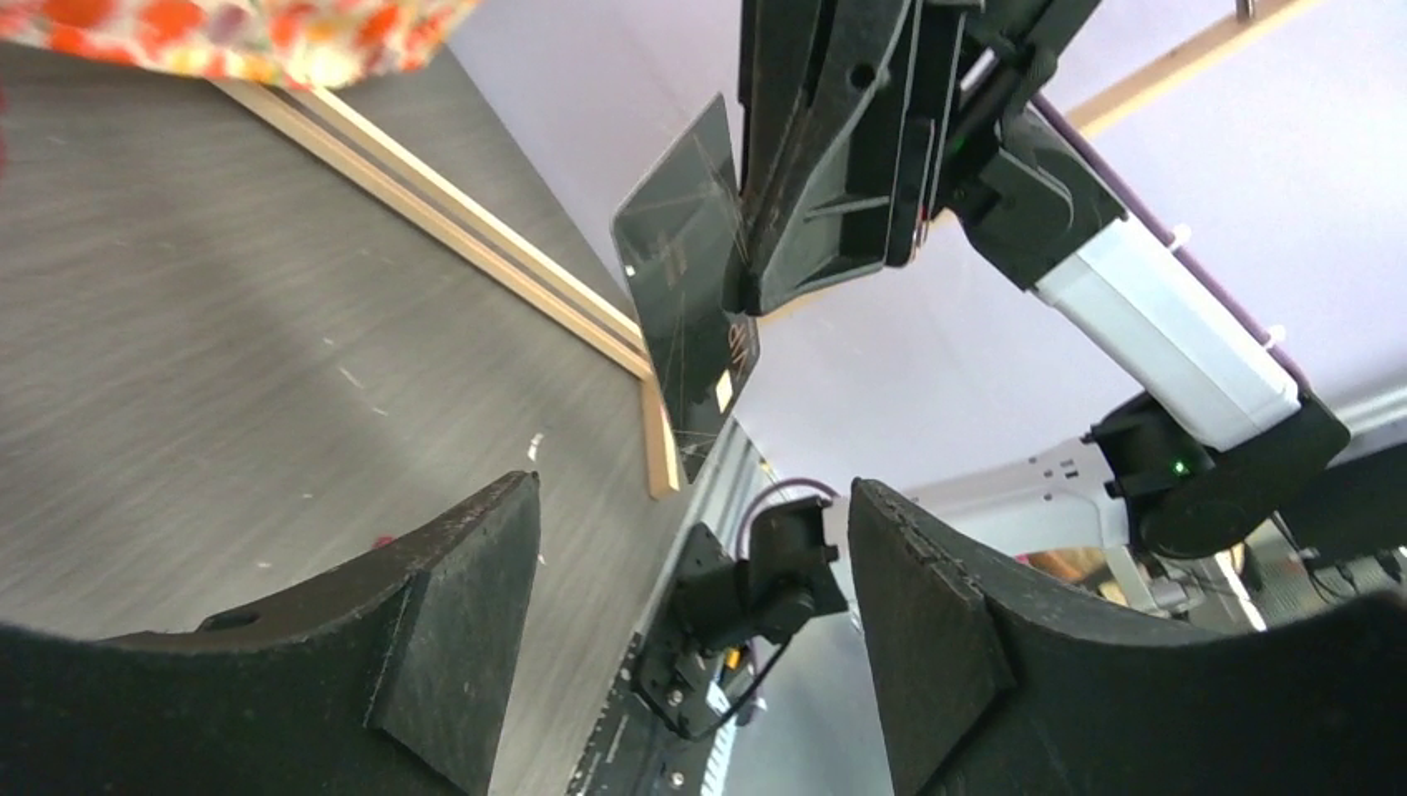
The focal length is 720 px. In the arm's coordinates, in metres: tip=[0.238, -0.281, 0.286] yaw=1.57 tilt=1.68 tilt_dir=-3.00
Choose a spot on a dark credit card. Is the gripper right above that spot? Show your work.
Dark credit card: at (676, 219)
Going straight down, the gripper lands: below the image
Error right in the image ≈ -0.035 m
Error up in the image ≈ 0.037 m
Image right, in the arm's axes = (cos(yaw), sin(yaw)) = (cos(1.57), sin(1.57)) = (0.001, 1.000)
Image up, in the arm's axes = (-sin(yaw), cos(yaw)) = (-1.000, 0.001)
Move = error right * image right + error up * image up = -0.035 * (0.001, 1.000) + 0.037 * (-1.000, 0.001) = (-0.037, -0.035) m
New position = tip + move = (0.238, -0.281) + (-0.037, -0.035) = (0.201, -0.316) m
Distance to move = sqrt((-0.037)^2 + (-0.035)^2) = 0.051 m
Lined up (within 0.02 m)? 0.051 >= 0.02, so no
